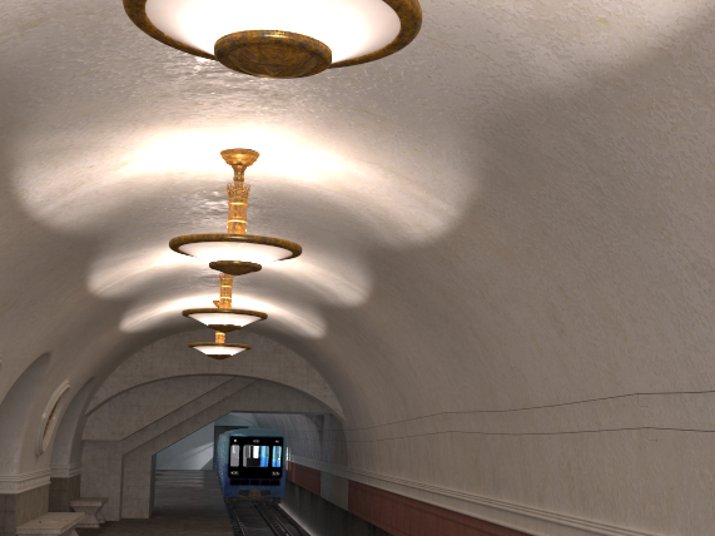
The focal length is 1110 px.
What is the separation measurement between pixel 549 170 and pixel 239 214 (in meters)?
2.85

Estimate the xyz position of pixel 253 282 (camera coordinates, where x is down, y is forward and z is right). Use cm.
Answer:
(21, 1578, -146)

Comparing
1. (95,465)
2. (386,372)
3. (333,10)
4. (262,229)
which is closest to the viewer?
(333,10)

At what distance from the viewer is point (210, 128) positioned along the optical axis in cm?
801

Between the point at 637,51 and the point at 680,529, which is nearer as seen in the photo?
the point at 637,51

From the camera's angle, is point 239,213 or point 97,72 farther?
point 239,213

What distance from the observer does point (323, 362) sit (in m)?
21.1

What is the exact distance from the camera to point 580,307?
7.74m

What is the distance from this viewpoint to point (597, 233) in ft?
22.0

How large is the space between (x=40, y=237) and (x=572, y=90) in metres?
5.47

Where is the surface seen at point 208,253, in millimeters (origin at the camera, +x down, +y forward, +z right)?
(-103, 8357, -1105)

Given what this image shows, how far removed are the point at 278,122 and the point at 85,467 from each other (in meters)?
17.5

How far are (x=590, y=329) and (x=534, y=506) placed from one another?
3000 millimetres

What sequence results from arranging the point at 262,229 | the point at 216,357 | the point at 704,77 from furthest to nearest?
the point at 216,357 → the point at 262,229 → the point at 704,77

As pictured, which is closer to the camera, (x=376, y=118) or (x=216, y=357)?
(x=376, y=118)

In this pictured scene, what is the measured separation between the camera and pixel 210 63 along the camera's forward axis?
6621mm

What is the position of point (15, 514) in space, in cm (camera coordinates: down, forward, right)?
(342, 1553, -473)

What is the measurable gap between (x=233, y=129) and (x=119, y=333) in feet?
35.5

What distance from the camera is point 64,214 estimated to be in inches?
365

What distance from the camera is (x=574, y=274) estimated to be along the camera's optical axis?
295 inches

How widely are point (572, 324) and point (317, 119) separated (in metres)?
2.37

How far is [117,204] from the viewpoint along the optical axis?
9.75 m

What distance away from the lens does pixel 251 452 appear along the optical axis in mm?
39313
